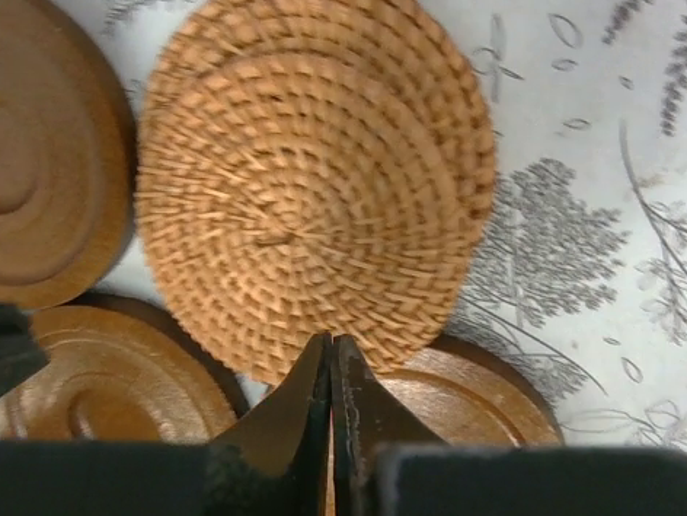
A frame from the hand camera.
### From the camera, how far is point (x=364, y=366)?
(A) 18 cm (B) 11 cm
B

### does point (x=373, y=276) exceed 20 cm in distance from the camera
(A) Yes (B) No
B

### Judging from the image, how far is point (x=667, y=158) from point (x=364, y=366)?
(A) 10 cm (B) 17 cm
A

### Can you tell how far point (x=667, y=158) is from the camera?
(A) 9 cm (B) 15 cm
B

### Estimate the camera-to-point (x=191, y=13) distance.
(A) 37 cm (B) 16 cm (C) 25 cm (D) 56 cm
B

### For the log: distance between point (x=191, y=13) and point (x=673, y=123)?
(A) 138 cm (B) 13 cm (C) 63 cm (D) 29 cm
B

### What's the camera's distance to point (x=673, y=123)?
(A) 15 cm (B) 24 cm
A

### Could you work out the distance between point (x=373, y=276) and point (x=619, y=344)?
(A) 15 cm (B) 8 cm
B

